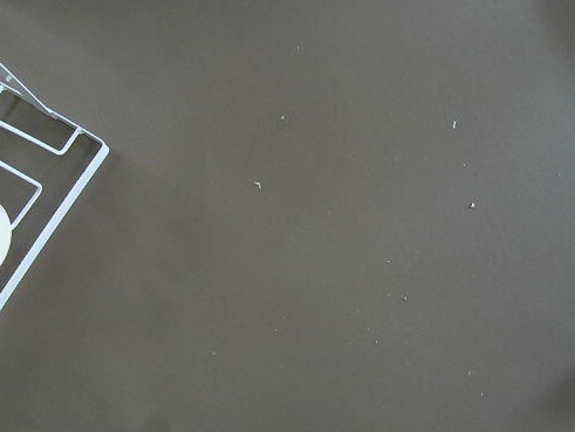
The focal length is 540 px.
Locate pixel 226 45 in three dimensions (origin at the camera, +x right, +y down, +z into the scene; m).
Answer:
(-0.054, -0.151, 0.475)

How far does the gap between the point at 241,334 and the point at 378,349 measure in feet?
0.351

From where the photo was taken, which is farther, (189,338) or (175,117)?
(175,117)

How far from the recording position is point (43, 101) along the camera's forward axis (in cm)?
45.8

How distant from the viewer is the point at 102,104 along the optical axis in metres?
0.459

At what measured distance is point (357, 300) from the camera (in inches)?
17.11

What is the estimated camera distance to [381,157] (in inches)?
18.08

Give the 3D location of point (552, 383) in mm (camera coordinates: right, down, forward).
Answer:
(204, 129, 427)

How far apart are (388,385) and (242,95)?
26.4 centimetres

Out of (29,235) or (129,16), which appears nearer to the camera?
(29,235)

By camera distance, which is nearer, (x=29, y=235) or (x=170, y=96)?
(x=29, y=235)

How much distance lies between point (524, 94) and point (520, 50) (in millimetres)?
42

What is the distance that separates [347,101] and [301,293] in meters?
0.169

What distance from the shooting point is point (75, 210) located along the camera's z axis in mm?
441

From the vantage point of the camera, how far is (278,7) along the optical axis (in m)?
0.484

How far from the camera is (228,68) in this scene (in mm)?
471

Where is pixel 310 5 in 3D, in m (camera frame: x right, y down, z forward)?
(0.021, -0.190, 0.486)

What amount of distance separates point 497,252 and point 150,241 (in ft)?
0.920

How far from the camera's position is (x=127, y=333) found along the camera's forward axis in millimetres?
422

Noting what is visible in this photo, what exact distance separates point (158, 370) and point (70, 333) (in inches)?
2.94

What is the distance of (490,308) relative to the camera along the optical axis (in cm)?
43.7
